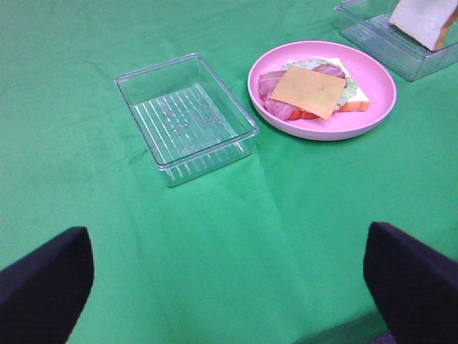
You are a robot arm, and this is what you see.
Q1. Roughly where is the bread slice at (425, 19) relative to the camera, in cm? Use x right, y down, z forward for the axes and give x, y, z.
A1. (33.4, -23.1, 60.3)

Q2. What is the position of the cheese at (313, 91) expressed in the camera frame? Axes: x right, y down, z forward. Answer in cm.
A2. (12.3, -9.3, 50.5)

